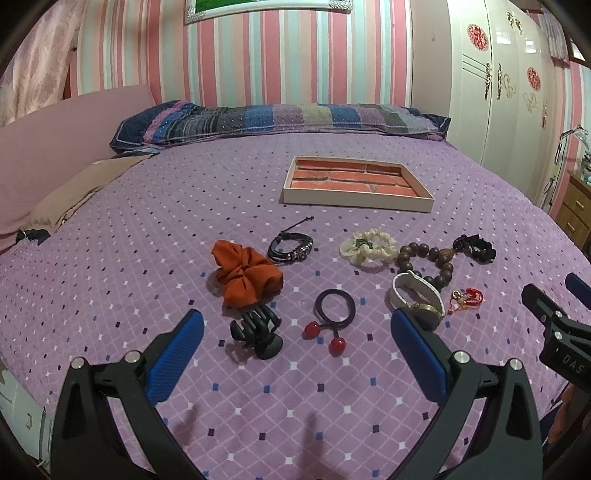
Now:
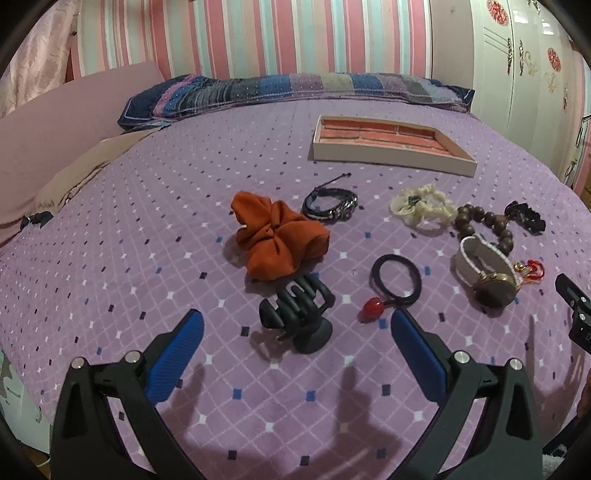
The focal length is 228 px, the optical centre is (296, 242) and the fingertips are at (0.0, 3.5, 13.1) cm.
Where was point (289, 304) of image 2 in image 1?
[249, 324]
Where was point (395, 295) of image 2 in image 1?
[331, 320]
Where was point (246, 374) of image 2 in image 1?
[222, 372]
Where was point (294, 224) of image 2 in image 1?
[257, 268]
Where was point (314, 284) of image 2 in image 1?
[267, 313]
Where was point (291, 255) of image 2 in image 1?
[255, 290]
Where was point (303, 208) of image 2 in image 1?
[268, 251]
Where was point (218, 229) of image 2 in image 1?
[202, 266]
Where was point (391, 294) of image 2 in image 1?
[328, 319]
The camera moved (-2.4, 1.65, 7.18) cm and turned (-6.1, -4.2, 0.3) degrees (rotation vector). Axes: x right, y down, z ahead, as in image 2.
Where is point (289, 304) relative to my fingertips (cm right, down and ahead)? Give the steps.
In image 1: (249, 324)
Lens distortion: too large to triangulate
Depth ≈ 13.2 cm
Right of the camera = (x - centre x) · depth / focal length = (289 - 296) · 13.2 / 228 = -0.4 cm
Down from the camera = (y - centre y) · depth / focal length = (304 - 242) · 13.2 / 228 = 3.6 cm
Offset = (right, down, depth) - fingertips = (-0.4, 3.6, 13.2) - (0.0, 3.5, 13.1) = (-0.4, 0.1, 0.1) cm
If I closed now, would that point be between the fingertips? yes
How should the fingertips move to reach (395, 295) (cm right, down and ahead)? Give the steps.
In image 1: (331, 320)
Lens distortion: too large to triangulate
Depth ≈ 16.7 cm
Right of the camera ≈ 8.0 cm
Down from the camera ≈ 4.2 cm
Offset = (right, down, depth) - fingertips = (8.0, 4.2, 16.7) - (0.0, 3.5, 13.1) = (8.0, 0.7, 3.6) cm
If I closed now, would that point be between the fingertips? no
